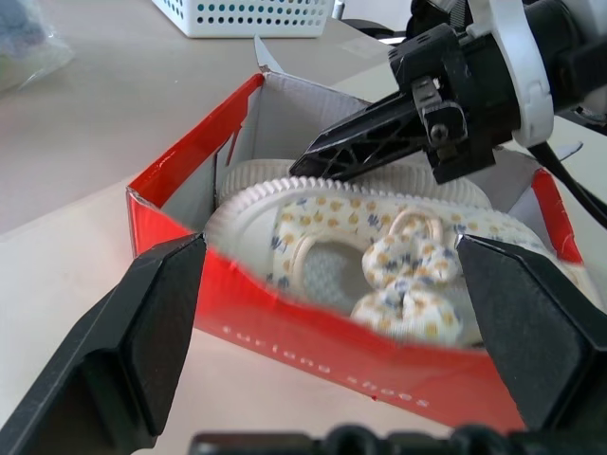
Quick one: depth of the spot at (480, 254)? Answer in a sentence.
The z-distance from the camera to the spot at (480, 254) is 3.6 inches.

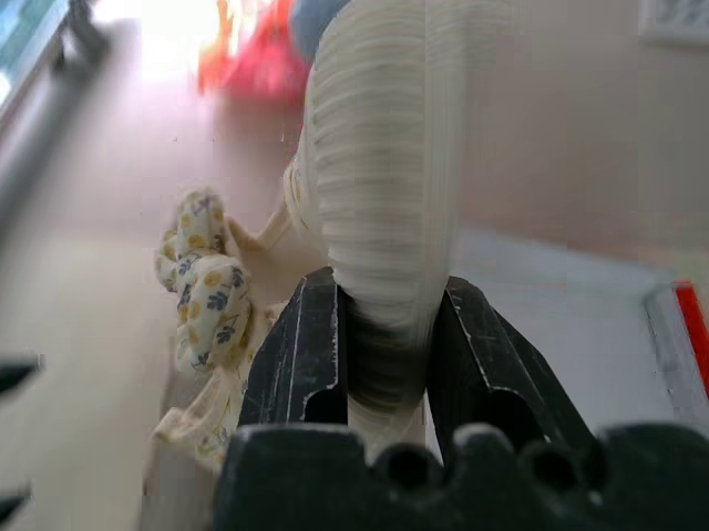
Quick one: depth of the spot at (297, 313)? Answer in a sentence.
The z-distance from the camera to the spot at (297, 313) is 2.7 inches.

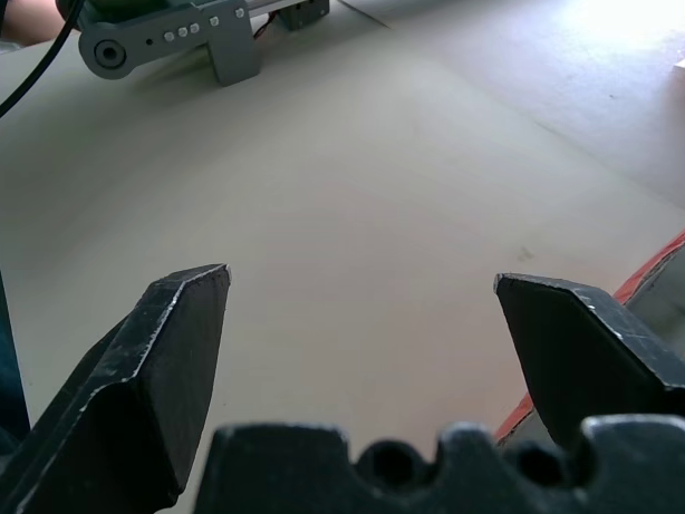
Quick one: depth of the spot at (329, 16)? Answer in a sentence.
The z-distance from the camera to the spot at (329, 16) is 17.4 inches.

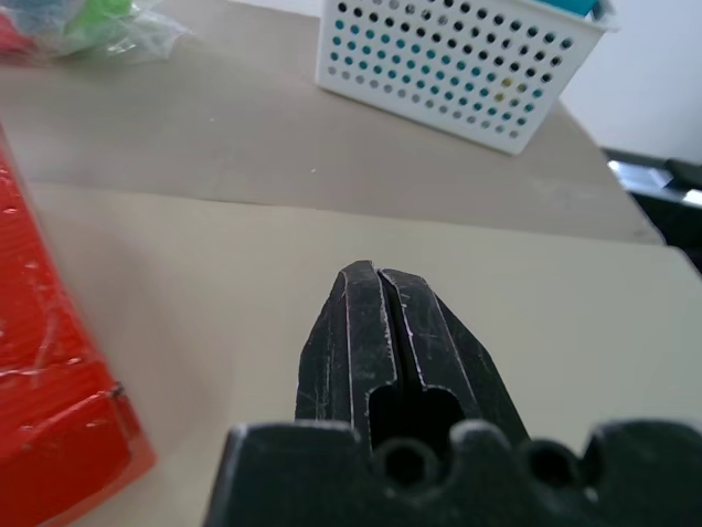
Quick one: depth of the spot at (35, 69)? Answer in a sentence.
The z-distance from the camera to the spot at (35, 69) is 11.1 inches.

